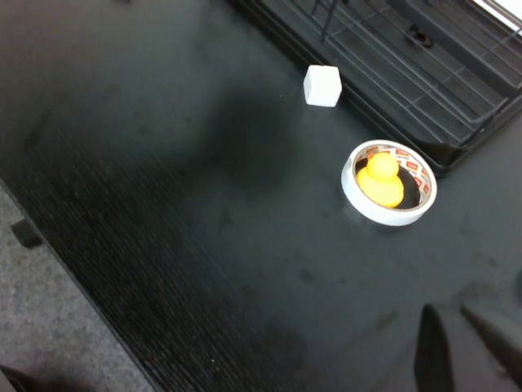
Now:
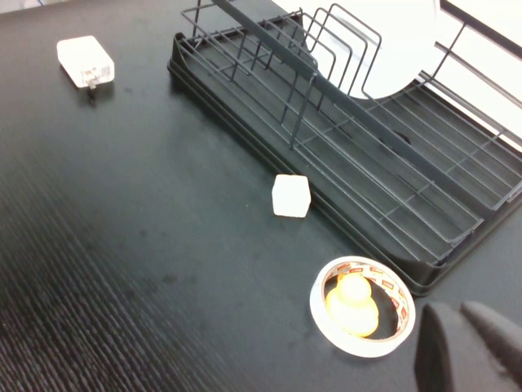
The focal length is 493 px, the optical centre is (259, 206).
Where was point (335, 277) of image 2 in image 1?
[364, 159]
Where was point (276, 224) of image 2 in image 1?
[308, 112]
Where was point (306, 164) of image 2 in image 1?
[335, 56]
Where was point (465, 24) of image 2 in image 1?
out of view
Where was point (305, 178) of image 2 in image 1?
[336, 68]
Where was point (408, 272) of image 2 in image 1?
[431, 154]
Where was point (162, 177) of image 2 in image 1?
[201, 68]
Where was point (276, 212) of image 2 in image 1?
[307, 102]
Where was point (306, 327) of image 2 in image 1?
[338, 201]
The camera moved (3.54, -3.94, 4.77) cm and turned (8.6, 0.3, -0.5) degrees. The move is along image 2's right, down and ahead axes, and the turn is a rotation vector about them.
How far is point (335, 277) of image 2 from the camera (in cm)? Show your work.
Match in image 1: (364, 159)
Lens distortion: small
With the camera's turn undone = (364, 159) rotated by (-8.6, -0.3, 0.5) degrees = (361, 234)
Disparity in y = 234 - 277 = -43 px
Pixels from centre = 234 - 206 = 28 px
Depth = (focal length * move down - pixels from centre * move ahead) / disparity = (493 * (-3.94) - 28 * 4.77) / (-43) = (-1942.42 - 133.56) / (-43) = -2075.98 / (-43) = 48.3 cm
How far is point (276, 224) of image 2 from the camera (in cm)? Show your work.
Match in image 1: (308, 112)
Lens distortion: small
With the camera's turn undone = (308, 112) rotated by (-8.6, -0.3, 0.5) degrees = (305, 188)
Disparity in y = 188 - 224 = -36 px
Pixels from centre = 188 - 206 = -18 px
Depth = (focal length * move down - pixels from centre * move ahead) / disparity = (493 * (-3.94) - (-18) * 4.77) / (-36) = (-1942.42 - (-85.86)) / (-36) = -1856.56 / (-36) = 51.6 cm
